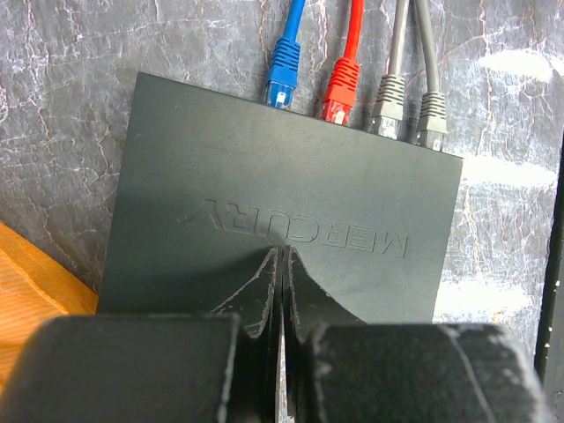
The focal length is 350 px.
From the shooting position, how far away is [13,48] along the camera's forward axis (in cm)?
14.1

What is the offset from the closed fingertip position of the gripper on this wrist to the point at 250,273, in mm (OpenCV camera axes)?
(-14, 8, 1)

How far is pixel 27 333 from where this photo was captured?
0.451 ft

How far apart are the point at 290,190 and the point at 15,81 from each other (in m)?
0.124

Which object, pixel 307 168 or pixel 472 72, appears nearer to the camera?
pixel 307 168

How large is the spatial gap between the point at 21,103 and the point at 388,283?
182 millimetres

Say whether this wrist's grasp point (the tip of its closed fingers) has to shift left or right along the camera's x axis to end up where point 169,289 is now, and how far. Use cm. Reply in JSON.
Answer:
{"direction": "left", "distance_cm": 4.6}

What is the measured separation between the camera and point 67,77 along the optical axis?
14.7 cm

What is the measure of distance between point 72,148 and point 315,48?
0.410 ft

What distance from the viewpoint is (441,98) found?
0.601 ft

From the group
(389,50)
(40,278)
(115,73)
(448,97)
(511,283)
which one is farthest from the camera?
(511,283)

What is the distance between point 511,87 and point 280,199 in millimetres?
173

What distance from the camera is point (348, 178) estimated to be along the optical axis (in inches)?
6.30

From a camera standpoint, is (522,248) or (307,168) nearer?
(307,168)

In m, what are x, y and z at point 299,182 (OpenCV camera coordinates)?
(0.005, -0.013, 0.154)

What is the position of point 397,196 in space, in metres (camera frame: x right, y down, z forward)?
(0.053, -0.008, 0.168)

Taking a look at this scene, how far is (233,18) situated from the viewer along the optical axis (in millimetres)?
165

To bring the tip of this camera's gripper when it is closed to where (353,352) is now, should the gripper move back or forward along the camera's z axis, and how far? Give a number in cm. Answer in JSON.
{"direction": "back", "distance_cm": 11.8}

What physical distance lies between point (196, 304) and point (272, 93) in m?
0.099

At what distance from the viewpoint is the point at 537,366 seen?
0.239 m

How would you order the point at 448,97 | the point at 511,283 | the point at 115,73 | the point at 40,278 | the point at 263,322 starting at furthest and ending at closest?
1. the point at 511,283
2. the point at 448,97
3. the point at 115,73
4. the point at 40,278
5. the point at 263,322

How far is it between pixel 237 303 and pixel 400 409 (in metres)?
0.063

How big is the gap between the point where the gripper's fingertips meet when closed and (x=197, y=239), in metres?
0.037

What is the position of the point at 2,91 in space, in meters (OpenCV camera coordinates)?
(-0.118, -0.050, 0.141)

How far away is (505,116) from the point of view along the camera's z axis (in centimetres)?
21.5

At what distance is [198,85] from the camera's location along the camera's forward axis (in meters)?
0.163

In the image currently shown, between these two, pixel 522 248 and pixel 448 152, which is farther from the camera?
pixel 522 248
